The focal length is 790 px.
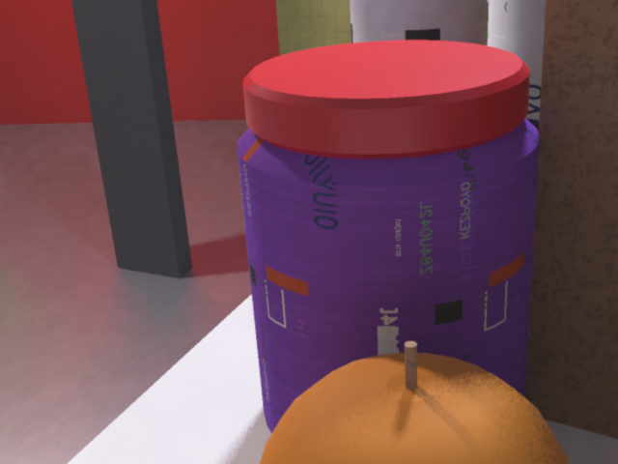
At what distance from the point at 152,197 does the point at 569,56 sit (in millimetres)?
1916

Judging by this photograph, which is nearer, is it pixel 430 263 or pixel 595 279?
pixel 430 263

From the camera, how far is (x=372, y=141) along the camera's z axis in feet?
0.61

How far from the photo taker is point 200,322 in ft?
6.26

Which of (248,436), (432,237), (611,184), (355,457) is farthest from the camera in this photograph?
(248,436)

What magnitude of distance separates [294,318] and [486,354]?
0.173ft

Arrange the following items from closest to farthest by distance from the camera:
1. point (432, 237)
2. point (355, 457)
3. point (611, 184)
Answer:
1. point (355, 457)
2. point (432, 237)
3. point (611, 184)

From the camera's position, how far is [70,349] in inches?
72.00

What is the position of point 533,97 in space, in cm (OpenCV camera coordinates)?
(11.9, -7.2, 42.0)

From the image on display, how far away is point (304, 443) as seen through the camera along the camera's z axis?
0.525 ft

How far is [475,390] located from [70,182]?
115.22 inches

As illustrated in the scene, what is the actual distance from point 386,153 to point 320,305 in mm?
45

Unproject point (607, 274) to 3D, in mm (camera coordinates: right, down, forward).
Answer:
(86, 12, 227)

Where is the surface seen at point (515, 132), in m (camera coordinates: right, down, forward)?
(0.054, -0.026, 0.205)

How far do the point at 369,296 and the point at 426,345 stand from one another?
0.02 metres

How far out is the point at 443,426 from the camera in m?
0.15

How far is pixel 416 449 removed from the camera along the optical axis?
15.0cm

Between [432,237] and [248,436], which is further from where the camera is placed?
[248,436]

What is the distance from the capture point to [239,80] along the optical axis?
353.2 cm

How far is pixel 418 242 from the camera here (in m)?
0.19

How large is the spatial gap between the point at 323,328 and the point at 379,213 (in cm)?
3.8

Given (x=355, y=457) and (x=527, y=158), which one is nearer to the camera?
(x=355, y=457)

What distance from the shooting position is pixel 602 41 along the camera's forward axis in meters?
0.20
